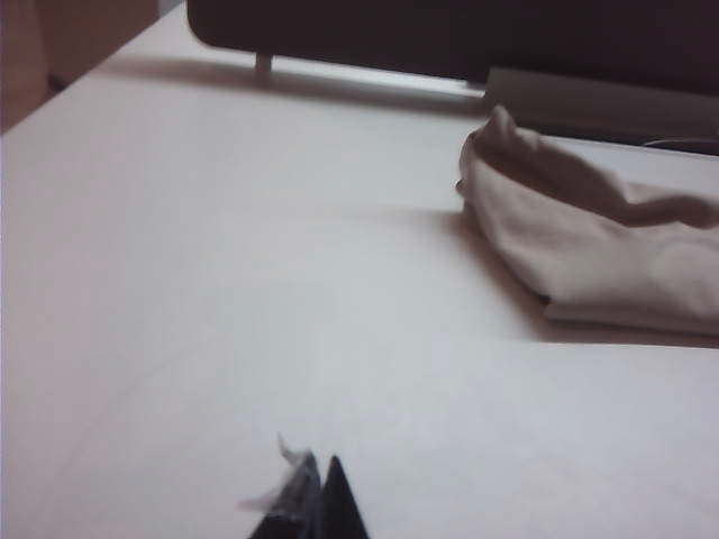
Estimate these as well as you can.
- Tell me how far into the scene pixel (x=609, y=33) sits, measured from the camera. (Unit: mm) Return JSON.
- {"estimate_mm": 697}
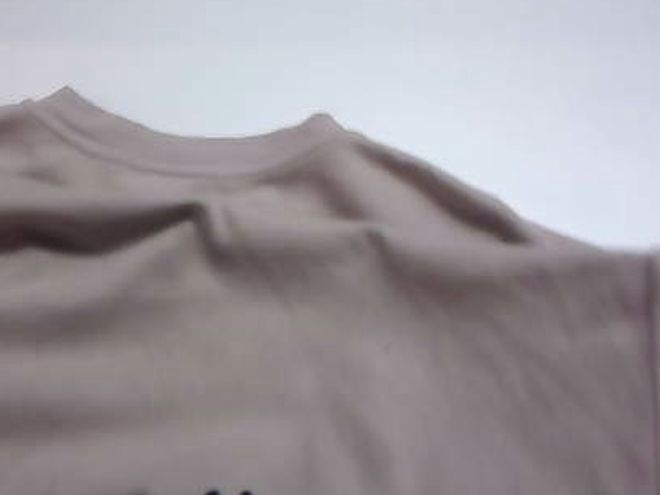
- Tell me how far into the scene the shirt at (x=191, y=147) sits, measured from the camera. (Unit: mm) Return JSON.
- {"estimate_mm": 406}
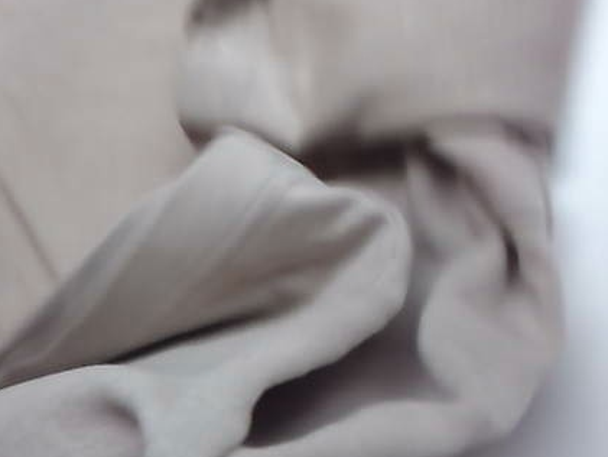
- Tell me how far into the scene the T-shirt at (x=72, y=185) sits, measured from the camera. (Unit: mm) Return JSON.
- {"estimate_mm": 285}
